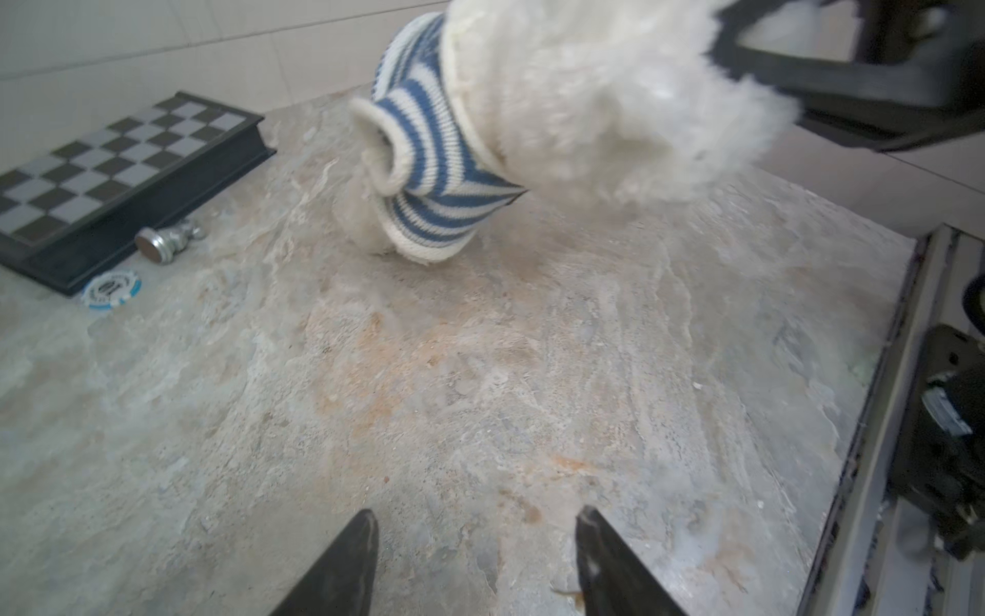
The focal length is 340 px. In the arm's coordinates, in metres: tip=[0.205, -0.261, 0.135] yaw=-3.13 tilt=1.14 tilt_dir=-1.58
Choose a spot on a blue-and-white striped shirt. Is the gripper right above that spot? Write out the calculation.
Blue-and-white striped shirt: at (432, 175)
Where the gripper would land: (458, 578)
Offset right in the image: about -0.021 m
Offset up in the image: about 0.142 m
Image right, in the arm's axes = (cos(yaw), sin(yaw)) = (cos(-3.13), sin(-3.13)) = (-1.000, -0.012)
Image up, in the arm's axes = (-sin(yaw), cos(yaw)) = (0.012, -1.000)
Move = offset right * image right + offset up * image up = -0.021 * (-1.000, -0.012) + 0.142 * (0.012, -1.000) = (0.023, -0.142) m
New position = tip + move = (0.205, -0.261) + (0.023, -0.142) = (0.228, -0.403) m
Length of the move = sqrt(0.023^2 + (-0.142)^2) = 0.144 m
Lined up (within 0.02 m)? 0.144 >= 0.02, so no
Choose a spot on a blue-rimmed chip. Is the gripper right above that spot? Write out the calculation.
Blue-rimmed chip: at (114, 288)
Where the gripper would land: (458, 578)
Offset right in the image: about -0.296 m
Offset up in the image: about 0.190 m
Image right, in the arm's axes = (cos(yaw), sin(yaw)) = (cos(-3.13), sin(-3.13)) = (-1.000, -0.012)
Image up, in the arm's axes = (-sin(yaw), cos(yaw)) = (0.012, -1.000)
Move = offset right * image right + offset up * image up = -0.296 * (-1.000, -0.012) + 0.190 * (0.012, -1.000) = (0.298, -0.186) m
New position = tip + move = (0.205, -0.261) + (0.298, -0.186) = (0.503, -0.447) m
Length of the move = sqrt(0.298^2 + (-0.186)^2) = 0.351 m
Lined up (within 0.02 m)? 0.351 >= 0.02, so no
